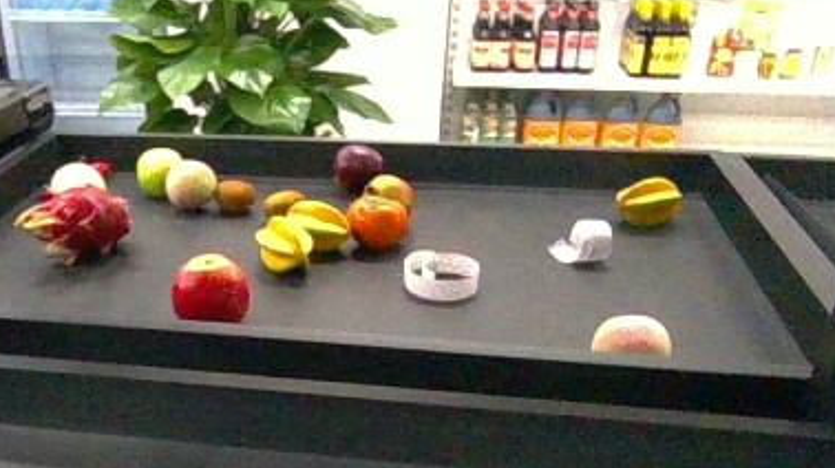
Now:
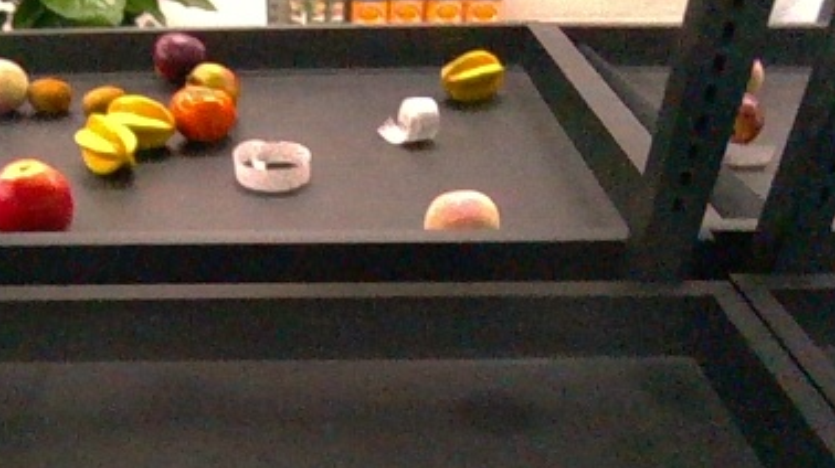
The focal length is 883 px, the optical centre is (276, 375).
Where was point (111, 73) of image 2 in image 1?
[291, 178]
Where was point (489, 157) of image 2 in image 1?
[663, 283]
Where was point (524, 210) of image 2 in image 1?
[698, 339]
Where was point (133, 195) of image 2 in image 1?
[305, 294]
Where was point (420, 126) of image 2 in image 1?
[592, 248]
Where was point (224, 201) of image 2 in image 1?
[393, 306]
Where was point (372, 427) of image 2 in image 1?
out of view
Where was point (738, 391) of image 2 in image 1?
out of view
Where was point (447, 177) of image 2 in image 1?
[618, 300]
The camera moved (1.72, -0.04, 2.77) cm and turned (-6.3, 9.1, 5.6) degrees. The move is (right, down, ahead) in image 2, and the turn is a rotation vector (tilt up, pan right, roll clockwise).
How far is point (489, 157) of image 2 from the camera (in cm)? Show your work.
In image 1: (663, 283)
Lens distortion: small
With the camera's turn undone = (663, 283) rotated by (6.3, -9.1, -5.6) degrees = (496, 161)
Shift in x = 496 - 489 = 7 px, too small to triangulate
Depth ≈ 114.3 cm
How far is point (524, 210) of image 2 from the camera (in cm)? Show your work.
In image 1: (698, 339)
Lens distortion: small
With the camera's turn undone = (698, 339) rotated by (6.3, -9.1, -5.6) degrees = (531, 213)
Shift in x = 531 - 524 = 7 px, too small to triangulate
Depth ≈ 102.8 cm
